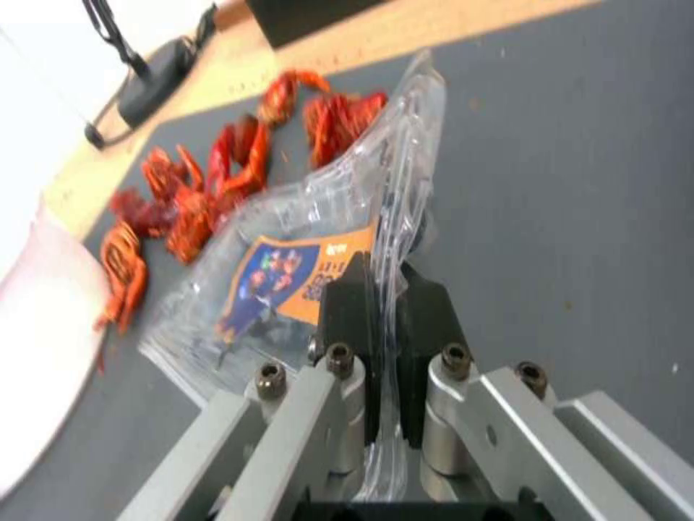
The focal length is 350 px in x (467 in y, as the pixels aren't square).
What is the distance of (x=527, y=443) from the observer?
6.6cm

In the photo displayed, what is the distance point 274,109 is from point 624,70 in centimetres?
26.7

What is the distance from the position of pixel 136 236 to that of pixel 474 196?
33.1cm

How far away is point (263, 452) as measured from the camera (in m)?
0.065

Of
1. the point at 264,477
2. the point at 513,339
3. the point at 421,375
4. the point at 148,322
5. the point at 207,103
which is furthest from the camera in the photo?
the point at 207,103

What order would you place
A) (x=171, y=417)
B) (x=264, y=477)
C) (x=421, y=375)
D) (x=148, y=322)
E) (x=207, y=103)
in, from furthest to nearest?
(x=207, y=103)
(x=148, y=322)
(x=171, y=417)
(x=421, y=375)
(x=264, y=477)

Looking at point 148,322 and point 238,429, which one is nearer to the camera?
point 238,429

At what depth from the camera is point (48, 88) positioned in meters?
0.941

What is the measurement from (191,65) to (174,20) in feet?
0.628

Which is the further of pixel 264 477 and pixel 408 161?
pixel 408 161

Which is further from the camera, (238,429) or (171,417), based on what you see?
(171,417)

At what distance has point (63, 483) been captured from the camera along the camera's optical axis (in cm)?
27.4

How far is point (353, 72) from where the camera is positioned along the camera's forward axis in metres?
0.337

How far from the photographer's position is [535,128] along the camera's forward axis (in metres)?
0.216

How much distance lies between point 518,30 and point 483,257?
15.4cm

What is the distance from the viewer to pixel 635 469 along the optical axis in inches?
2.51

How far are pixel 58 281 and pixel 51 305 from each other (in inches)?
0.66

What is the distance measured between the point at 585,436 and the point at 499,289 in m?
0.113

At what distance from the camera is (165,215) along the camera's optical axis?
1.093 ft

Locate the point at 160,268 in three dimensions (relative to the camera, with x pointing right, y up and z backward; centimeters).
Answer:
(-18.1, -0.4, -33.5)

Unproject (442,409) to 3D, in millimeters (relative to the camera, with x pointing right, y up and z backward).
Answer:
(23, -28, -87)

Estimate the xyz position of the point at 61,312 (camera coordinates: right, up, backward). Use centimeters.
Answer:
(-23.7, -3.1, -28.6)

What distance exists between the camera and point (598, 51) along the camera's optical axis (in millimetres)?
220
